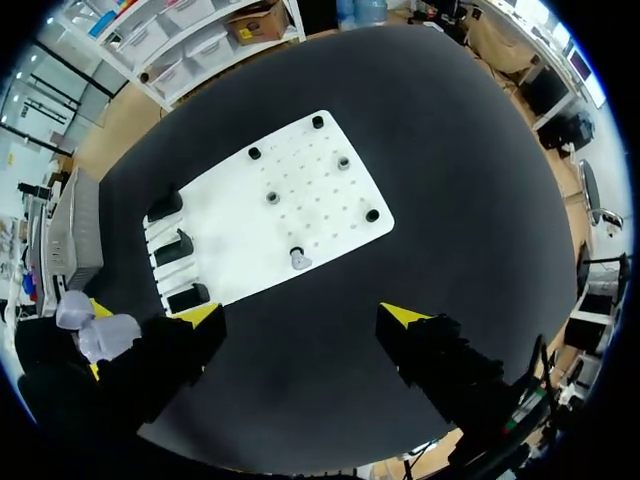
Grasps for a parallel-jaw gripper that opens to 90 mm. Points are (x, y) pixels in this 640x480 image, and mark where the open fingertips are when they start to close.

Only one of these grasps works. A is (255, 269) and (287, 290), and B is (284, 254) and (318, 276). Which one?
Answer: B

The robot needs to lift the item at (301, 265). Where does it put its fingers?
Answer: [[305, 240], [305, 280]]

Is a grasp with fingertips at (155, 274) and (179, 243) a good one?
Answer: No

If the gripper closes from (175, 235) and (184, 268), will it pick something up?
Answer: Yes

